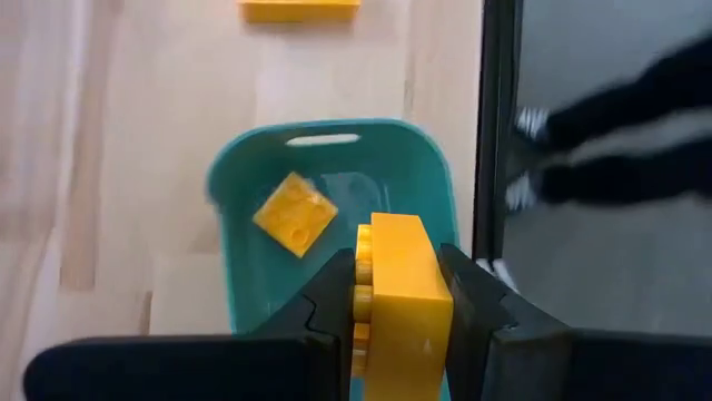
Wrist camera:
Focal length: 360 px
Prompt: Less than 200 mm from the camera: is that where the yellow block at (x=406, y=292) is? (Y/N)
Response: Y

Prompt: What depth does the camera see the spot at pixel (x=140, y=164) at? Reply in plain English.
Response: I'd estimate 192 mm.

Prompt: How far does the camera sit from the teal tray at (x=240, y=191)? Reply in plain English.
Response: Roughly 179 mm from the viewpoint.

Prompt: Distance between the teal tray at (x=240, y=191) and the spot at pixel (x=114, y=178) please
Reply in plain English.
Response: Estimated: 72 mm.

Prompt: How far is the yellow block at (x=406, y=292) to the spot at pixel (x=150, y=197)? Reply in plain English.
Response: They're about 169 mm apart.

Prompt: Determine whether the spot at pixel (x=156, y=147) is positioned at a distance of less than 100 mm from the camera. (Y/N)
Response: N

